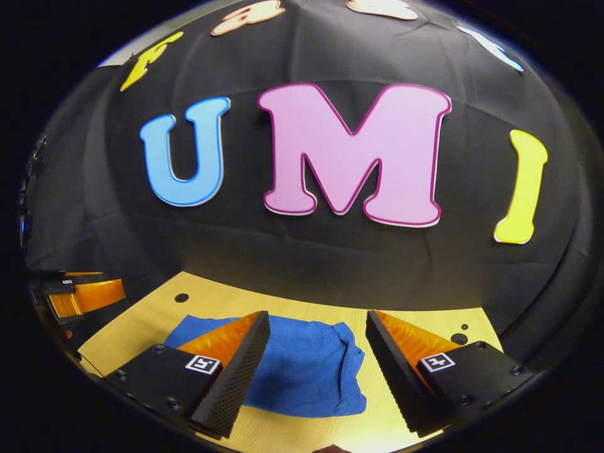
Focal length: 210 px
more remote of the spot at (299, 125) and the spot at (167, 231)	the spot at (167, 231)
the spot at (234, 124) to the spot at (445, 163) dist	43.7cm
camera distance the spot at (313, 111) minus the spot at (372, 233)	-8.4cm
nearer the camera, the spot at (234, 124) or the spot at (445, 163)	the spot at (445, 163)
